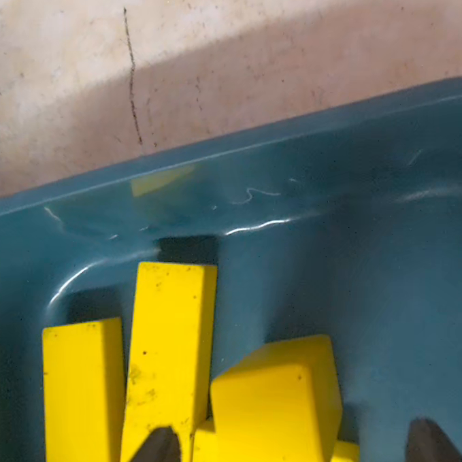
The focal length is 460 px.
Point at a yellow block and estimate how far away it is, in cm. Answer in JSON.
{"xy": [81, 349], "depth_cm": 18.8}
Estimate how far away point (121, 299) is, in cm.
20.0
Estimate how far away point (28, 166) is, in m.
0.228
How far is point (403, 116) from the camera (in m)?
0.119
